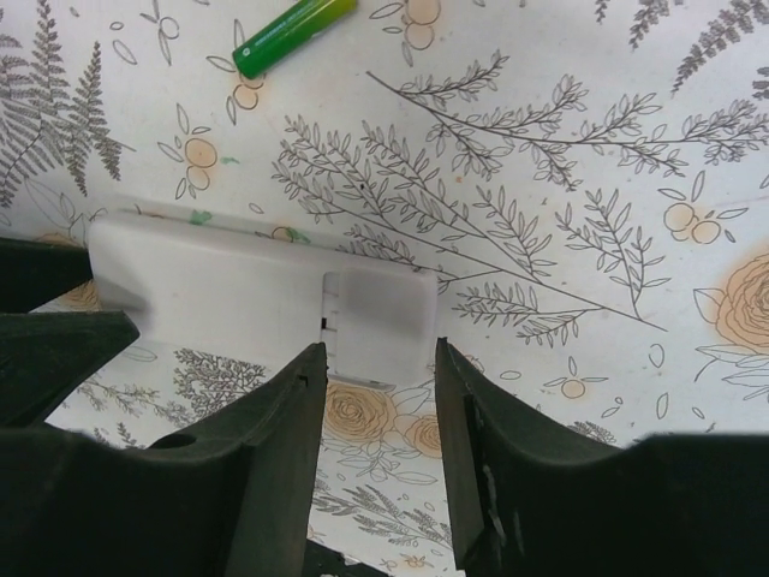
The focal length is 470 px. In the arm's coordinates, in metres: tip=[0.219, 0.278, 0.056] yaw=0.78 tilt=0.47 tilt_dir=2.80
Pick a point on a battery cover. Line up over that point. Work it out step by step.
Battery cover: pixel (380, 311)
Where the gripper would land: (398, 310)
Error right in the image ~ -0.008 m
Error up in the image ~ -0.001 m
Image right, in the arm's axes = (cos(yaw), sin(yaw)) = (cos(0.78), sin(0.78)) = (0.711, 0.703)
Image up, in the arm's axes = (-sin(yaw), cos(yaw)) = (-0.703, 0.711)
Move = error right * image right + error up * image up = -0.008 * (0.711, 0.703) + (-0.001) * (-0.703, 0.711) = (-0.005, -0.006) m
New position = tip + move = (0.219, 0.278) + (-0.005, -0.006) = (0.214, 0.272) m
Length of the move = sqrt((-0.005)**2 + (-0.006)**2) = 0.008 m
Already lined up (within 0.02 m)? 0.008 < 0.02, so yes
